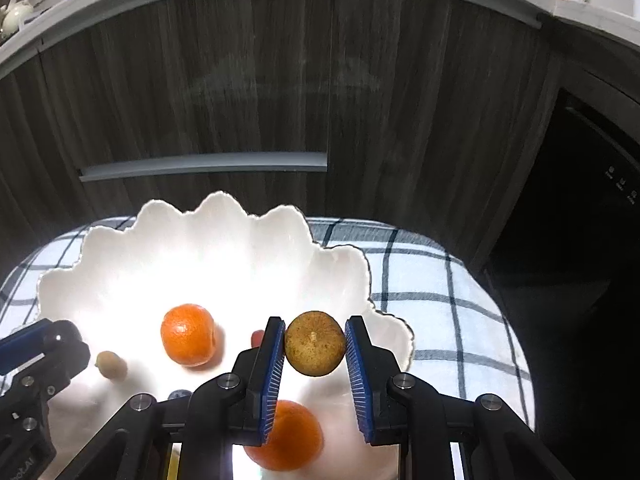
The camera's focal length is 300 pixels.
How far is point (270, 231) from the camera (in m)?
0.22
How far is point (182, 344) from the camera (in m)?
0.17
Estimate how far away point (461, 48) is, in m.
0.35
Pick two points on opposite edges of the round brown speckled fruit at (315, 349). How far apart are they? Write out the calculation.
Real size: about 2.7 cm
Endpoints: (315, 310), (315, 377)
Size in pixels = 377 - 310 = 67 px
